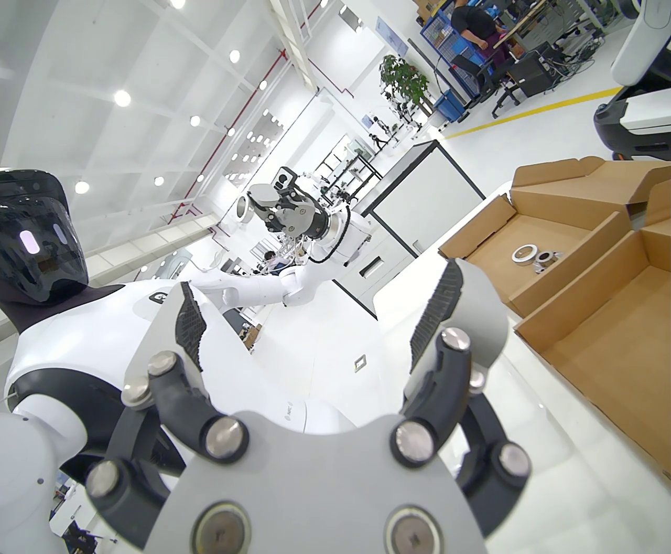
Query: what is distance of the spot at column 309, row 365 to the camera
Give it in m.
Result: Somewhere near 2.831 metres.
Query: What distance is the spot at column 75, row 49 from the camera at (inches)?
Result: Its depth is about 94.4 inches.
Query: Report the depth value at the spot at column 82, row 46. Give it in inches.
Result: 95.7 inches, roughly.
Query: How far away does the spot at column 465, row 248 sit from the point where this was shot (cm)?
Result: About 66.3 centimetres.
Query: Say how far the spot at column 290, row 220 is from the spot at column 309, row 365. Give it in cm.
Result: Around 265.1 centimetres.
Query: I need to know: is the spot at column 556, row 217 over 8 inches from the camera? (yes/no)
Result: yes
